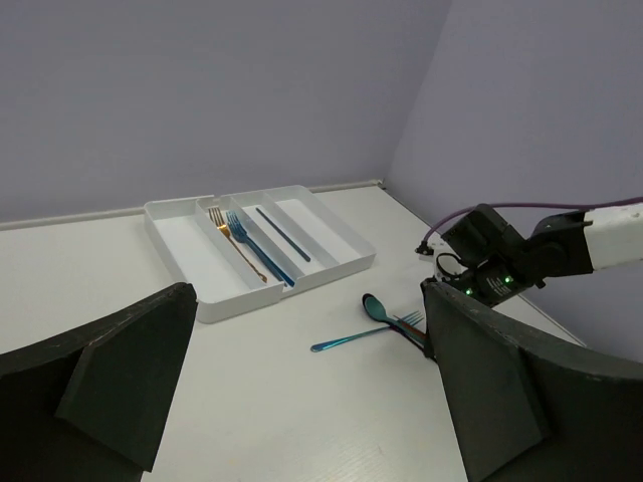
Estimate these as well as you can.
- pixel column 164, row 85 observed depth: 638 millimetres.
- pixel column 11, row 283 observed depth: 525 millimetres.
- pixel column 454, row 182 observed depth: 964 millimetres.
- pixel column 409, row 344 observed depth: 629 millimetres.
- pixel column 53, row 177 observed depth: 625 millimetres.
